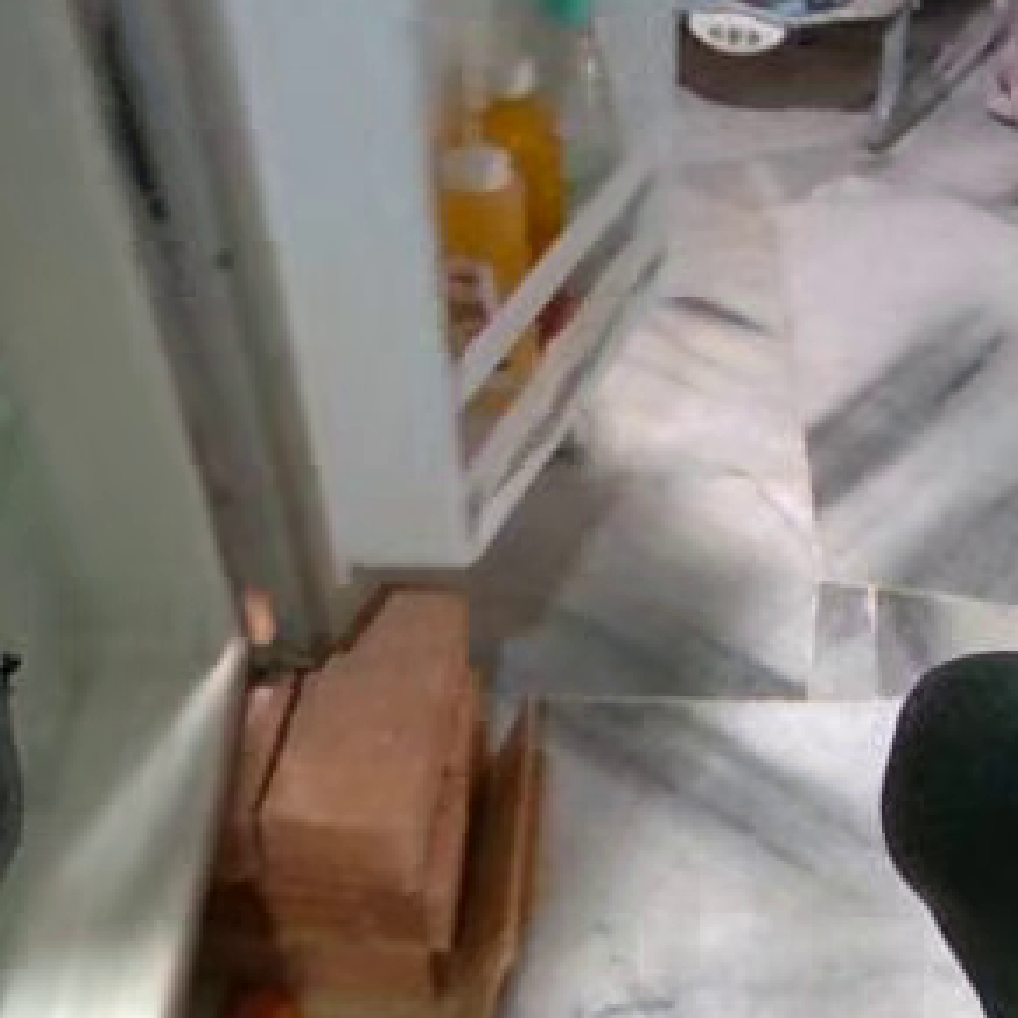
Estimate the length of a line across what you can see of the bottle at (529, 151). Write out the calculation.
True span ≈ 9.8 cm
Opposite edges: (502, 83), (560, 229)
Span in pixels = √((560 - 502)² + (229 - 83)²) = 157 px
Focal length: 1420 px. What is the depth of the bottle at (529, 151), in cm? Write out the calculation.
Depth = focal length × true span / span in pixels = 1420 × 9.8 / 157 = 88.6 cm
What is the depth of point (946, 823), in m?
0.10
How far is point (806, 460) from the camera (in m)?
1.32
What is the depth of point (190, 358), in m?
0.73
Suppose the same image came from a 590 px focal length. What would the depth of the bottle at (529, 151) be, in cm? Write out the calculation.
Depth = focal length × true span / span in pixels = 590 × 9.8 / 157 = 36.8 cm
